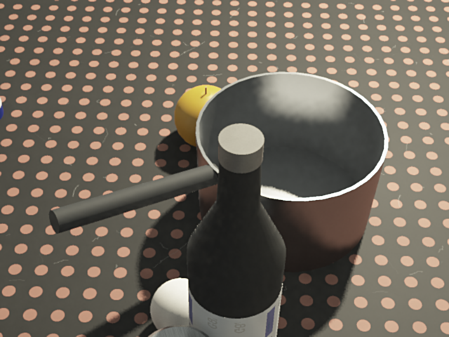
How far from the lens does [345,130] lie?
0.854 meters

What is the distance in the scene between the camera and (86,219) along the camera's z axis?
65.4cm

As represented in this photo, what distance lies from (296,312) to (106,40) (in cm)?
53.0

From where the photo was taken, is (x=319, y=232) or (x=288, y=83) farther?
(x=288, y=83)

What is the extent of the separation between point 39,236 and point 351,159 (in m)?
0.367

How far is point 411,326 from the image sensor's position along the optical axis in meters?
0.735

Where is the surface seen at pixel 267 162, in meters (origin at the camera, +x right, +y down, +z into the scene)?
(0.052, -0.007, 0.893)

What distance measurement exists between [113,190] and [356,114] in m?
0.294

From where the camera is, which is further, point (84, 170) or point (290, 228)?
point (84, 170)

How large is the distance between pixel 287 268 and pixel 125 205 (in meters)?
0.202

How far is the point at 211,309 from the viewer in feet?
1.844

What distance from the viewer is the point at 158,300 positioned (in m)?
0.693

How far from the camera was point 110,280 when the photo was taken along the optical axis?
2.525 ft

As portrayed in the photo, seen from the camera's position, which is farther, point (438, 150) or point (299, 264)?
point (438, 150)

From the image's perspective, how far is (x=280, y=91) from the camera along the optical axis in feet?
2.805

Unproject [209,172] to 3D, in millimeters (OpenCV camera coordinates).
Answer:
(-15, 4, 724)

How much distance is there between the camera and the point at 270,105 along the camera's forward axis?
868mm
